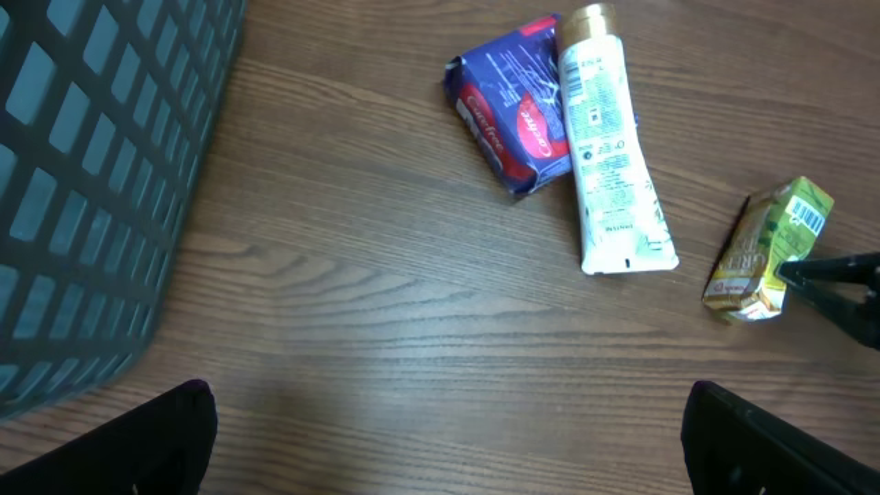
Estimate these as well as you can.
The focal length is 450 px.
Would the gripper still be short of the barcode at <805, 215> after advancing 400 millimeters in the direction it points? Yes or no? no
sideways offset the barcode at <805, 215> vs gripper
No need to be exact. right 317 millimeters
